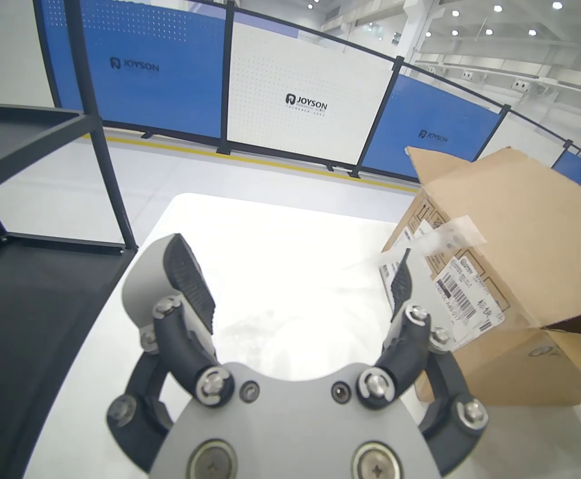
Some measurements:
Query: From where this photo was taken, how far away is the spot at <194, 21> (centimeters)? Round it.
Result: Maybe 159 centimeters.
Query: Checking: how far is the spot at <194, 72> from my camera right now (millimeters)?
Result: 1822 millimeters.
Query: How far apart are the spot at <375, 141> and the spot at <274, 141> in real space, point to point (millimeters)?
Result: 1135 millimeters or so.
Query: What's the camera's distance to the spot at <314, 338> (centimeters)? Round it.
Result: About 28 centimeters.
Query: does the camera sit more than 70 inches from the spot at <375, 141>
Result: yes
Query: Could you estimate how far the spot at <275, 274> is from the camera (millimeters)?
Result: Around 340 millimeters.
